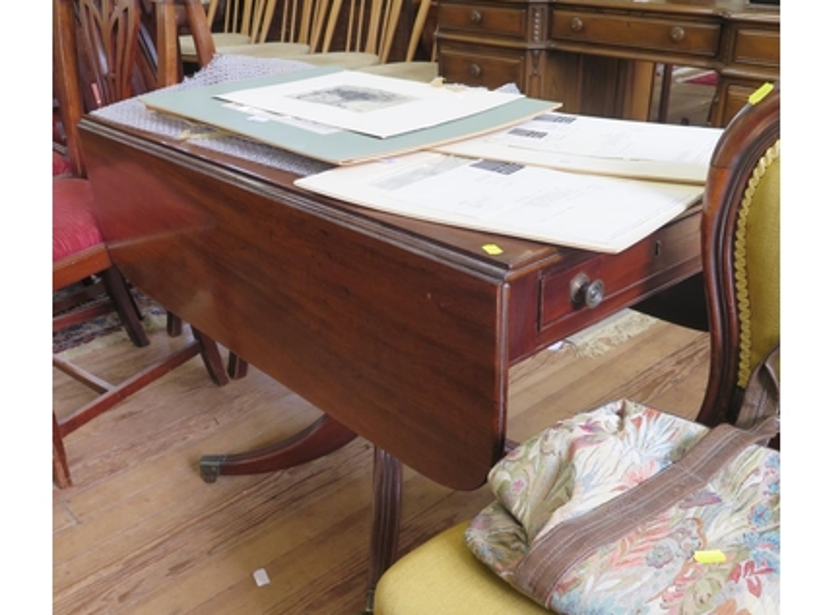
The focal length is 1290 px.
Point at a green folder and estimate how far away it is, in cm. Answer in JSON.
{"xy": [336, 138], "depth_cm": 160.6}
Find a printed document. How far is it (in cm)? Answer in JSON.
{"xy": [509, 198], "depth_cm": 146.1}
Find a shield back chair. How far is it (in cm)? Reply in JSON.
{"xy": [111, 70], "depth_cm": 236.2}
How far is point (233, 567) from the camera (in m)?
2.081
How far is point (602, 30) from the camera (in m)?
3.150
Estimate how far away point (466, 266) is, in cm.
136.9
